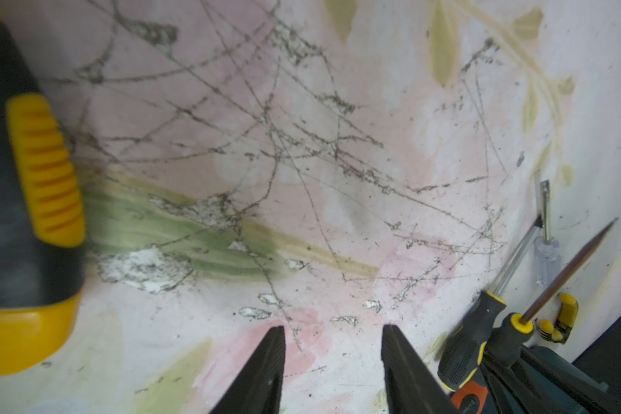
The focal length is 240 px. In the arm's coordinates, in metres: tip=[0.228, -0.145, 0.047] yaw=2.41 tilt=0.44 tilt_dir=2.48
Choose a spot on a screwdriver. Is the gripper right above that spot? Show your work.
Screwdriver: pixel (463, 352)
Where the gripper would land: (306, 284)
Gap right in the picture ≈ 0.130 m
Gap up in the picture ≈ -0.106 m
Picture right, in the arm's axes = (cos(yaw), sin(yaw)) = (cos(2.41), sin(2.41)) = (-0.744, 0.668)
Picture up, in the arm's axes = (-sin(yaw), cos(yaw)) = (-0.668, -0.744)
Move = gap right × picture right + gap up × picture up = 0.130 × (-0.744, 0.668) + (-0.106) × (-0.668, -0.744) = (-0.026, 0.166) m
New position = tip + move = (0.228, -0.145) + (-0.026, 0.166) = (0.202, 0.021) m
Distance to move = √((-0.026)² + 0.166²) = 0.168 m
Lined up (within 0.02 m)? 0.168 ≥ 0.02, so no
